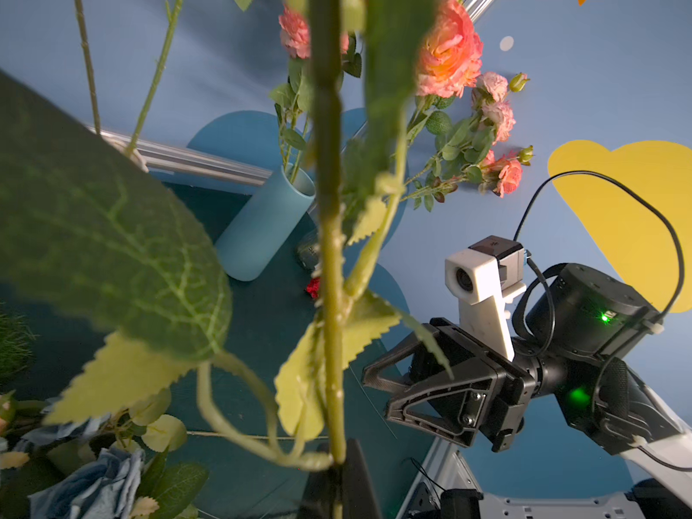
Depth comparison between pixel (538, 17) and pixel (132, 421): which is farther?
Pixel (538, 17).
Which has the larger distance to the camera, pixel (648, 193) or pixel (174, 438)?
Pixel (648, 193).
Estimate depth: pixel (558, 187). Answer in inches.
24.1 inches.
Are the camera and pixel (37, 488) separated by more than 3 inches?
Yes.
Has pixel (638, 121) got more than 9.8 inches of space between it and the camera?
Yes.
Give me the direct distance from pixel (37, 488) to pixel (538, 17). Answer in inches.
37.0 inches.
